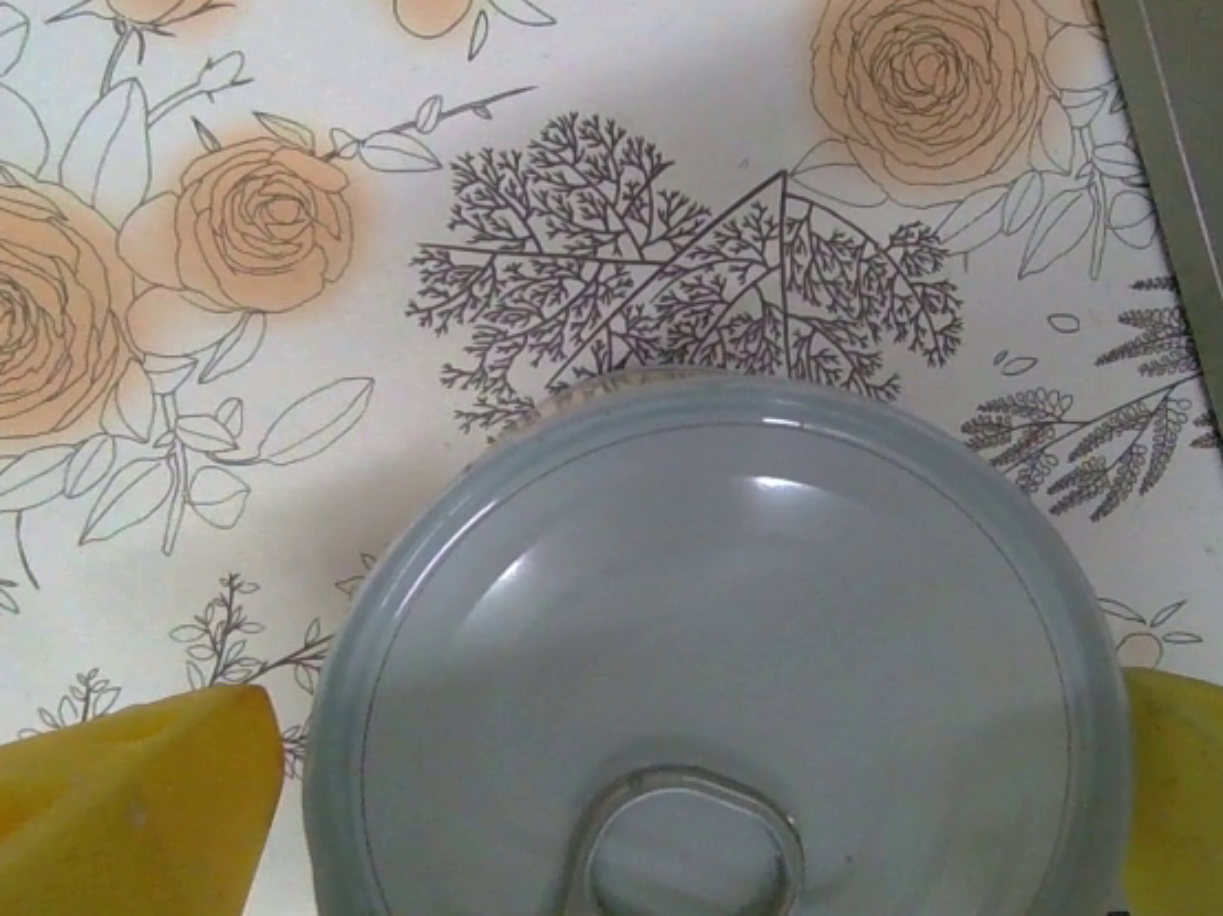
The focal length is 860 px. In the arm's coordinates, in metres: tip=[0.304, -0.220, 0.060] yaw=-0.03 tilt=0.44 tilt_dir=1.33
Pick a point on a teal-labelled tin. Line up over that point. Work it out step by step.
Teal-labelled tin: pixel (727, 656)
Going straight down, the gripper lands at: (679, 719)
Gap right in the picture ≈ 0.004 m
Gap up in the picture ≈ 0.011 m
Picture right, in the arm's axes = (cos(yaw), sin(yaw)) = (cos(-0.03), sin(-0.03)) = (1.000, -0.030)
Picture up, in the arm's axes = (-sin(yaw), cos(yaw)) = (0.030, 1.000)
Move = gap right * picture right + gap up * picture up = 0.004 * (1.000, -0.030) + 0.011 * (0.030, 1.000) = (0.004, 0.011) m
Target = tip + move = (0.304, -0.220) + (0.004, 0.011) = (0.308, -0.209) m
Length of the move = sqrt(0.004^2 + 0.011^2) = 0.012 m
Lined up before moving (within 0.02 m)? 0.012 < 0.02, so yes
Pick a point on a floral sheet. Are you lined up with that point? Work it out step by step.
Floral sheet: pixel (338, 166)
Going straight down, the gripper lands at: (679, 719)
Gap right in the picture ≈ -0.046 m
Gap up in the picture ≈ 0.071 m
Picture right, in the arm's axes = (cos(yaw), sin(yaw)) = (cos(-0.03), sin(-0.03)) = (1.000, -0.030)
Picture up, in the arm's axes = (-sin(yaw), cos(yaw)) = (0.030, 1.000)
Move = gap right * picture right + gap up * picture up = -0.046 * (1.000, -0.030) + 0.071 * (0.030, 1.000) = (-0.044, 0.072) m
Target = tip + move = (0.304, -0.220) + (-0.044, 0.072) = (0.260, -0.148) m
Length of the move = sqrt((-0.044)^2 + 0.072^2) = 0.084 m
Lined up (within 0.02 m)? 0.084 >= 0.02, so no
